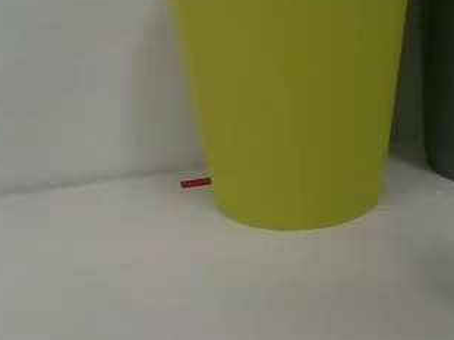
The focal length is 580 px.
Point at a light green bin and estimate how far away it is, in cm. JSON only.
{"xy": [293, 63], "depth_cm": 40.5}
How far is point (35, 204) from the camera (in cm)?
57.4
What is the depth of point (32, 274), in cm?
45.2
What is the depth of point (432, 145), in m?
0.561
